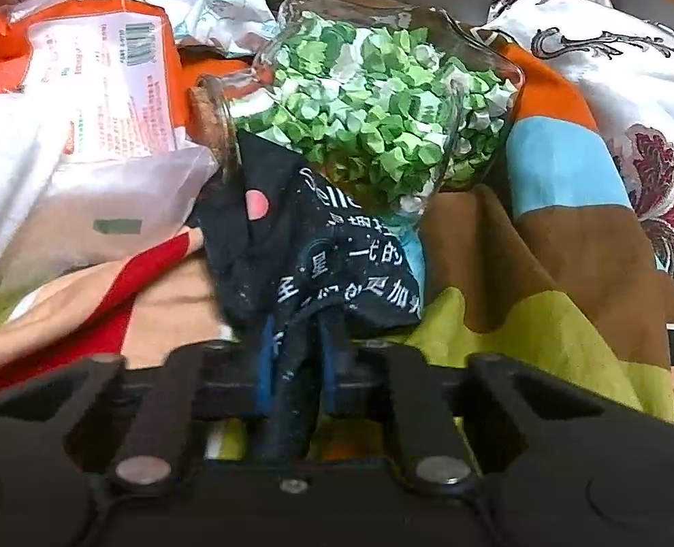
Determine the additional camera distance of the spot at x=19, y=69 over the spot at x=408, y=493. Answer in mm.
That's about 148mm.

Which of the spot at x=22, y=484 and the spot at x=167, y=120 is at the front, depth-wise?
That would be the spot at x=22, y=484.

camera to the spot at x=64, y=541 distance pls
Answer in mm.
Around 43mm.

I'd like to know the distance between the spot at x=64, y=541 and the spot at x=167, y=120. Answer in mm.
About 224mm apart.

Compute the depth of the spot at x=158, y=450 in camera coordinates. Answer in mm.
Its depth is about 64mm.

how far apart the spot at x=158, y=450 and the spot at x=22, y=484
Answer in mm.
About 20mm apart.

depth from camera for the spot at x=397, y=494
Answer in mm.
About 58mm from the camera.

